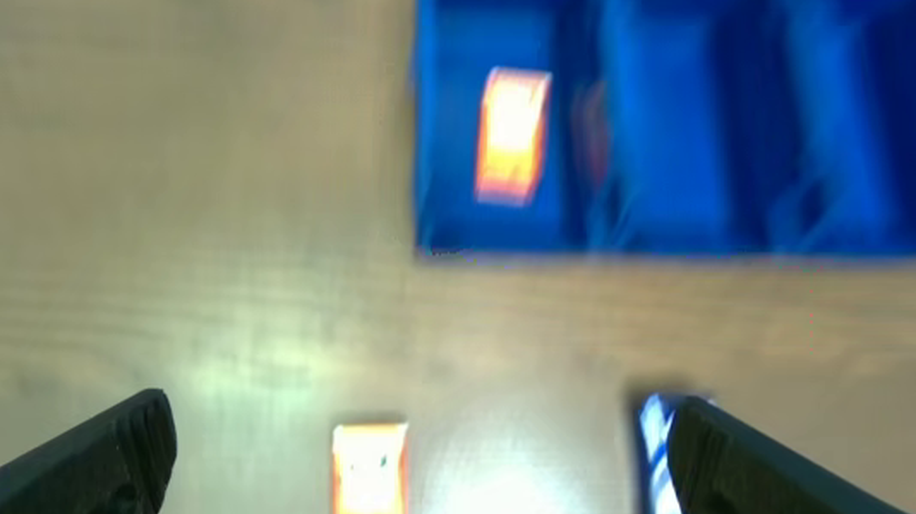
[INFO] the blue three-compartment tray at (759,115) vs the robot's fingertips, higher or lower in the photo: higher
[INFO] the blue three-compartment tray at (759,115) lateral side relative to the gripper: right
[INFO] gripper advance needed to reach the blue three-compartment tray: 9.5 in
